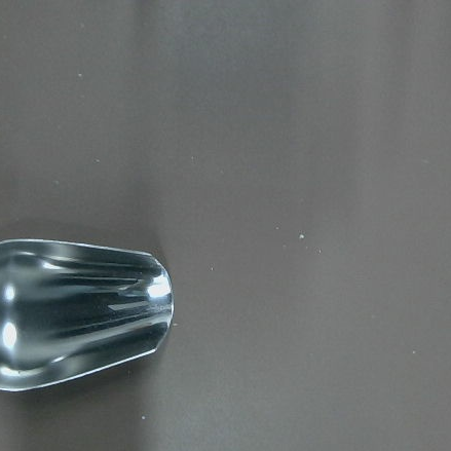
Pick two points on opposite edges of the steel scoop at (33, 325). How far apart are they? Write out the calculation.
Actual size ≈ 10.0 cm
Endpoints: (33, 239), (33, 387)
Size in pixels = 387 − 239 = 148 px
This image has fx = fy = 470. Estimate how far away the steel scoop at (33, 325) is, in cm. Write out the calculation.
Depth = focal length × actual size / size in pixels = 470 × 10.0 / 148 = 31.8 cm
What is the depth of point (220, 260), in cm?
35.5
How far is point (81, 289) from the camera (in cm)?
33.7
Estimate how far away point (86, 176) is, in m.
0.351
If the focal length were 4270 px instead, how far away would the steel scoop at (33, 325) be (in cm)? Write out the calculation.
Depth = focal length × actual size / size in pixels = 4270 × 10.0 / 148 = 288.5 cm
